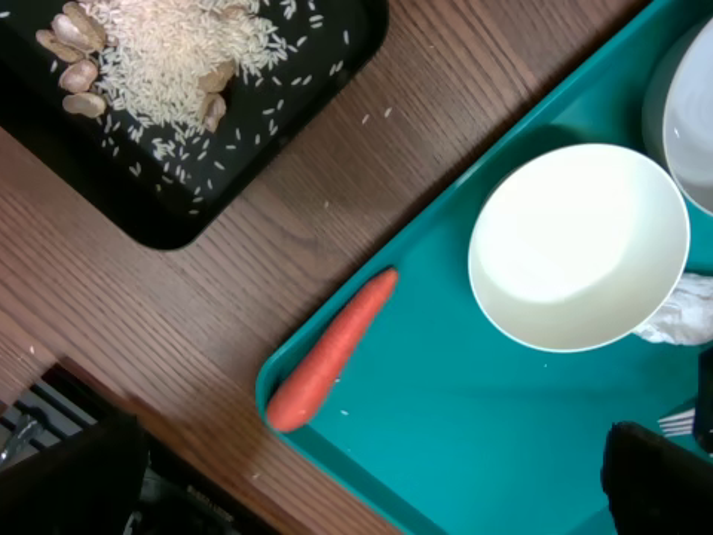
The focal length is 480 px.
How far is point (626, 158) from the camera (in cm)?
24.8
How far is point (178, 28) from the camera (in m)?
0.254
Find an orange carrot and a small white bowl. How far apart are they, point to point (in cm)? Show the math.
Orange carrot: pixel (300, 396), depth ≈ 31.5 cm
Small white bowl: pixel (580, 238), depth ≈ 30.0 cm
Offset in the image plane ≈ 20.3 cm
Depth offset = 31.5 - 30.0 = 1.5 cm
Distance = √(offset in the image plane² + depth offset²) = √(20.3² + 1.5²) = 20.4 cm
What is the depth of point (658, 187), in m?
0.254
